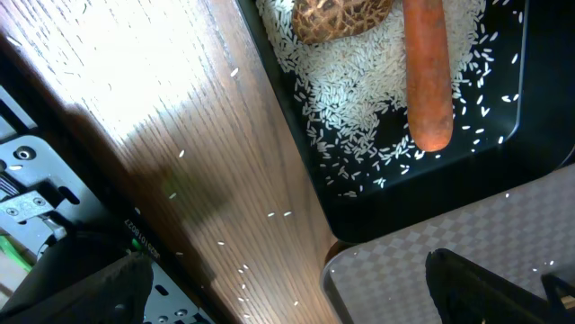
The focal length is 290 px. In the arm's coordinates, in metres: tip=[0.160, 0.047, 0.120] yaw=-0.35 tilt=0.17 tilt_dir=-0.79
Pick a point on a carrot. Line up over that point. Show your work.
Carrot: pixel (429, 120)
Where the gripper would land: (260, 116)
Gap right in the picture ≈ 0.110 m
Gap up in the picture ≈ 0.005 m
Picture right, in the arm's axes = (cos(yaw), sin(yaw)) = (cos(-0.35), sin(-0.35)) = (0.939, -0.343)
Picture up, in the arm's axes = (-sin(yaw), cos(yaw)) = (0.343, 0.939)
Move = gap right × picture right + gap up × picture up = 0.110 × (0.939, -0.343) + 0.005 × (0.343, 0.939) = (0.105, -0.033) m
New position = tip + move = (0.160, 0.047) + (0.105, -0.033) = (0.265, 0.014) m
Length of the move = √(0.105² + (-0.033)²) = 0.110 m
Lined up before moving (within 0.02 m)? 0.110 ≥ 0.02, so no
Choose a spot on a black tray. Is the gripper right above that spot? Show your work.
Black tray: pixel (446, 183)
Where the gripper would land: (260, 116)
Gap right in the picture ≈ 0.153 m
Gap up in the picture ≈ -0.059 m
Picture right, in the arm's axes = (cos(yaw), sin(yaw)) = (cos(-0.35), sin(-0.35)) = (0.939, -0.343)
Picture up, in the arm's axes = (-sin(yaw), cos(yaw)) = (0.343, 0.939)
Move = gap right × picture right + gap up × picture up = 0.153 × (0.939, -0.343) + (-0.059) × (0.343, 0.939) = (0.123, -0.108) m
New position = tip + move = (0.160, 0.047) + (0.123, -0.108) = (0.283, -0.061) m
Length of the move = √(0.123² + (-0.108)²) = 0.164 m
Lined up (within 0.02 m)? 0.164 ≥ 0.02, so no
